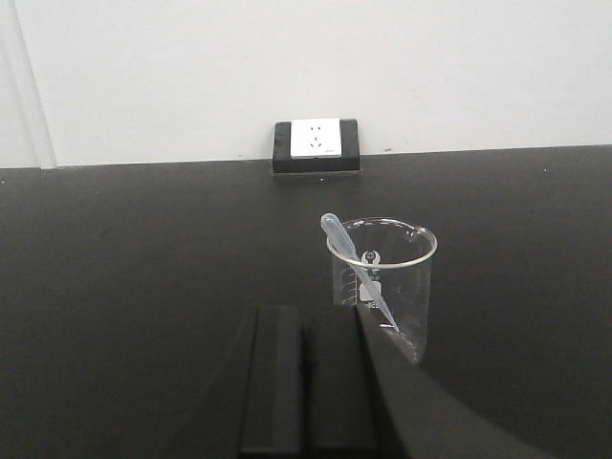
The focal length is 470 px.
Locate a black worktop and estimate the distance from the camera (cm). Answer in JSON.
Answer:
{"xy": [142, 249], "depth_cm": 55.9}

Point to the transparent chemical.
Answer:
(384,280)

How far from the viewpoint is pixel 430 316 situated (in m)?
0.41

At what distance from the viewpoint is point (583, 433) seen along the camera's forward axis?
0.946 ft

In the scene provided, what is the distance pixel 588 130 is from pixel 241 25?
62.9 cm

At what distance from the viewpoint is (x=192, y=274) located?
494 millimetres

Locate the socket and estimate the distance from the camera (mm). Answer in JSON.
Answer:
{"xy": [316, 140], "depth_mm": 809}

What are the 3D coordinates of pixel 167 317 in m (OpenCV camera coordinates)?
(-0.123, 0.093, 0.424)

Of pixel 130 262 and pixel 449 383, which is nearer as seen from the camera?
pixel 449 383

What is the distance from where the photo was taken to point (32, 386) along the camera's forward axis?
35.4cm

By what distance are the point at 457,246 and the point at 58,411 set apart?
0.40 m

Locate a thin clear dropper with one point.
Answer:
[352, 255]

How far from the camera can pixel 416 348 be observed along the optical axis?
1.124 feet

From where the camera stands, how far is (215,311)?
42.9 cm

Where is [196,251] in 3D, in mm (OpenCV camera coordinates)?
(-126, 42, 546)

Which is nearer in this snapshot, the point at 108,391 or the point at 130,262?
the point at 108,391

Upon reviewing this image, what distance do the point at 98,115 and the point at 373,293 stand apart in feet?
2.39

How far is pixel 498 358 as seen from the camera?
35.3cm

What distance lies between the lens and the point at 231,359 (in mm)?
93

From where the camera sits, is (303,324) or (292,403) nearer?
(292,403)

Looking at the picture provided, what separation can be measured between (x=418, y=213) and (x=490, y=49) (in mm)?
368
